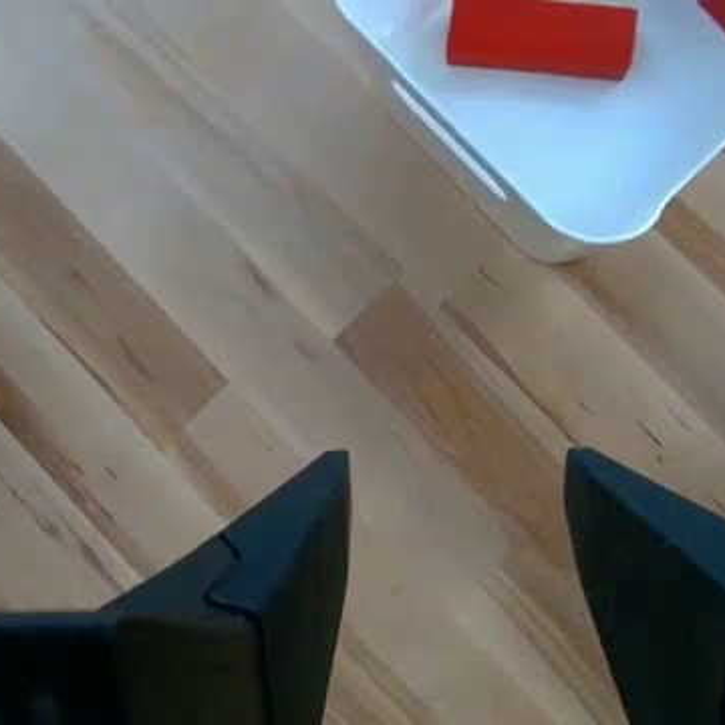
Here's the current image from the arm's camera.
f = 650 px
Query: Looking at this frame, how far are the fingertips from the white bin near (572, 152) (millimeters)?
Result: 216 millimeters
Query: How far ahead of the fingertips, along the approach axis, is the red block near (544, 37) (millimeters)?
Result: 204 millimeters
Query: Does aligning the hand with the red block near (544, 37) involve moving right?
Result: yep
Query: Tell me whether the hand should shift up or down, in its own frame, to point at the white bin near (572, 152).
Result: up
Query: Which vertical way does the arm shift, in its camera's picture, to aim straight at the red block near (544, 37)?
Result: up
